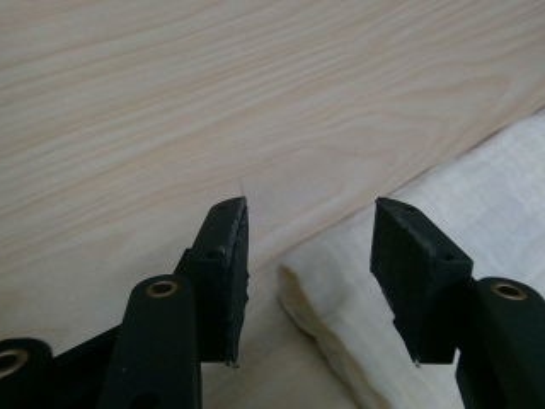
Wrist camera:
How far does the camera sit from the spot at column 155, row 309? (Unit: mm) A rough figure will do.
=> The distance between the camera and the spot at column 155, row 309 comes out to 63 millimetres.
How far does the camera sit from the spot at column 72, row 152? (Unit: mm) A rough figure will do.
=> The distance between the camera and the spot at column 72, row 152 comes out to 157 millimetres.
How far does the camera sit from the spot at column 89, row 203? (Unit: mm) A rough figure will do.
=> The distance between the camera and the spot at column 89, row 203 comes out to 145 millimetres.
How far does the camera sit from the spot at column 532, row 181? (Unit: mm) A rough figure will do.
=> The distance between the camera and the spot at column 532, row 181 comes out to 165 millimetres.
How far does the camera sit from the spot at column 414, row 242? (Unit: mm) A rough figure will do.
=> The distance between the camera and the spot at column 414, row 242 comes out to 78 millimetres.
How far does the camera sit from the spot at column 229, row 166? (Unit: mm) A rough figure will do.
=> The distance between the camera and the spot at column 229, row 166 comes out to 159 millimetres.
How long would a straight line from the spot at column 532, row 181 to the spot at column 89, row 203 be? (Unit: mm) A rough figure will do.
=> Between the spot at column 532, row 181 and the spot at column 89, row 203, the distance is 191 millimetres.
